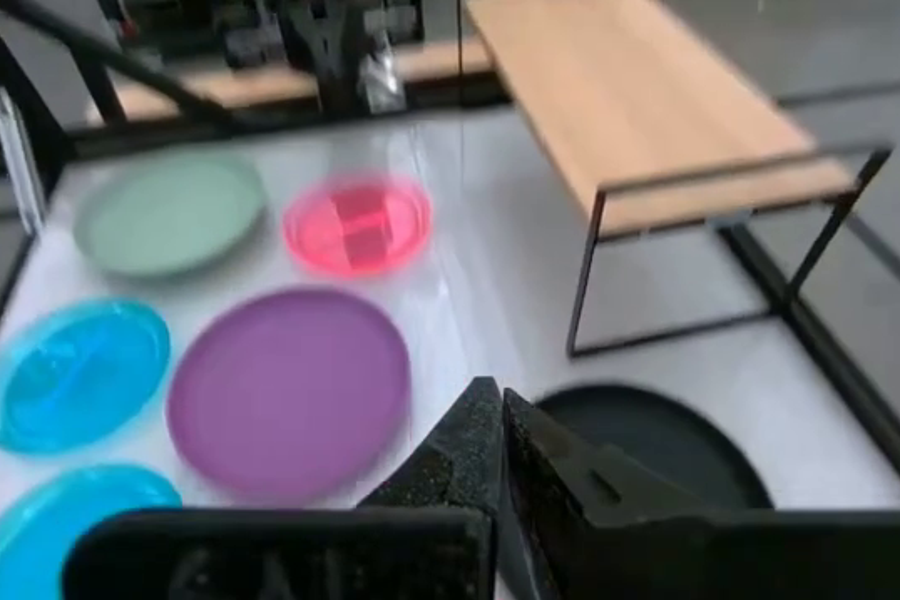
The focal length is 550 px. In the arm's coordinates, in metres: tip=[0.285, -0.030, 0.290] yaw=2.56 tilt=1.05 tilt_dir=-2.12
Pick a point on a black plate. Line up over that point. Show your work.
Black plate: at (663, 447)
Where the gripper would land: below the picture
Error right in the picture ≈ 0.139 m
Error up in the picture ≈ 0.119 m
Picture right, in the arm's axes = (cos(yaw), sin(yaw)) = (cos(2.56), sin(2.56)) = (-0.836, 0.549)
Picture up, in the arm's axes = (-sin(yaw), cos(yaw)) = (-0.549, -0.836)
Move = error right × picture right + error up × picture up = 0.139 × (-0.836, 0.549) + 0.119 × (-0.549, -0.836) = (-0.182, -0.023) m
New position = tip + move = (0.285, -0.030) + (-0.182, -0.023) = (0.103, -0.053) m
Distance to move = √((-0.182)² + (-0.023)²) = 0.183 m
Lined up already (within 0.02 m)? 0.183 ≥ 0.02, so no
